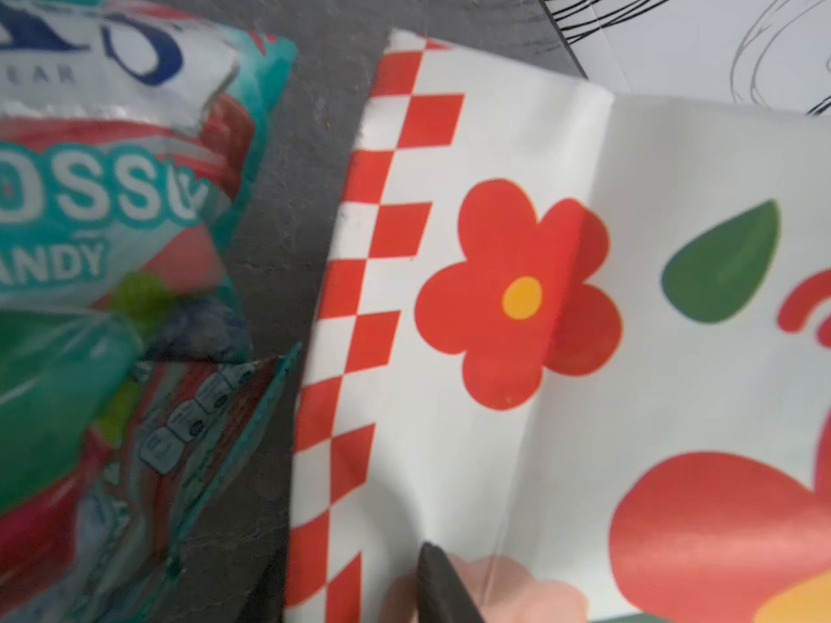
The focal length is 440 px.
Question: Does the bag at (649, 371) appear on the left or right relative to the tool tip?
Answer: right

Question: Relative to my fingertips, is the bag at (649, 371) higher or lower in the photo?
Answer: higher

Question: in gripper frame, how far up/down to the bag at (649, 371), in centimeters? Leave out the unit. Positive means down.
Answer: -3.6

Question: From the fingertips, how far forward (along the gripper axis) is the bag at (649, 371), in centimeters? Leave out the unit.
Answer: 1.5

